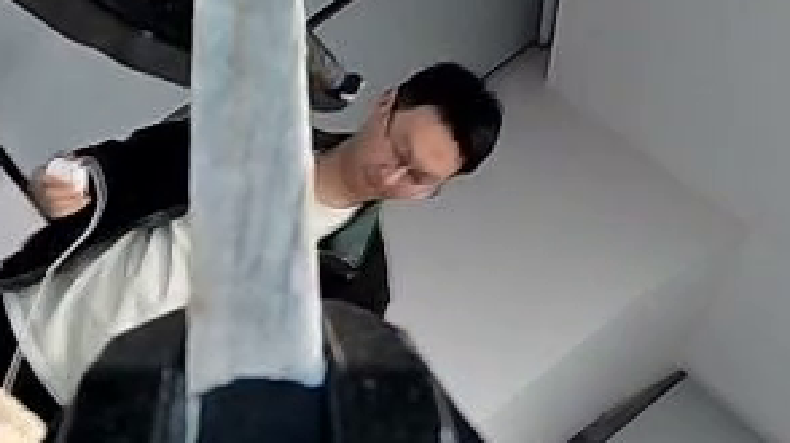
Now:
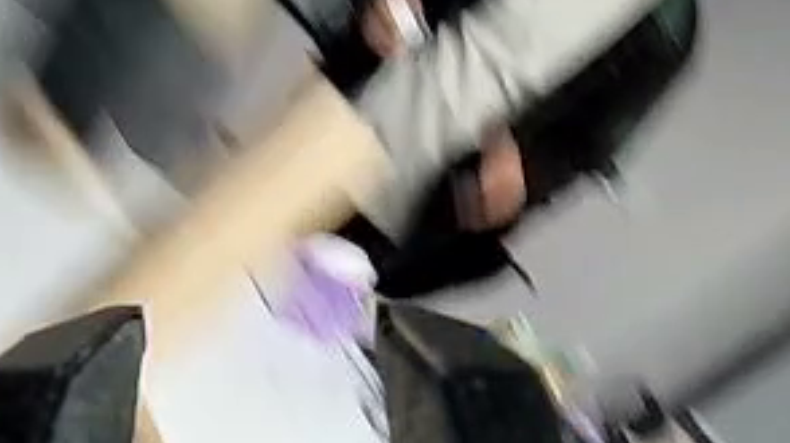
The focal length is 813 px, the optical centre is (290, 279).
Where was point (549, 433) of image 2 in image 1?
on the gripper
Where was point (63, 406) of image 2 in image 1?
on the gripper
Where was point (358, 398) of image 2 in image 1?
out of view
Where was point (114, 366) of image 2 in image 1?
on the gripper
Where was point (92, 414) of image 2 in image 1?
on the gripper
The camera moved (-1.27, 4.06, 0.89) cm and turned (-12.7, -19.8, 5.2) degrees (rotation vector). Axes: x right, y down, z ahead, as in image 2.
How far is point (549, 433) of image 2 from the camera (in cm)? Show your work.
Same point in image 1: it moves with the camera, so can't triangulate
Depth by eye ~ 6.8 cm
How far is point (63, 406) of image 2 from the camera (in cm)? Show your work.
Same point in image 1: it moves with the camera, so can't triangulate
Depth by eye ~ 7.1 cm
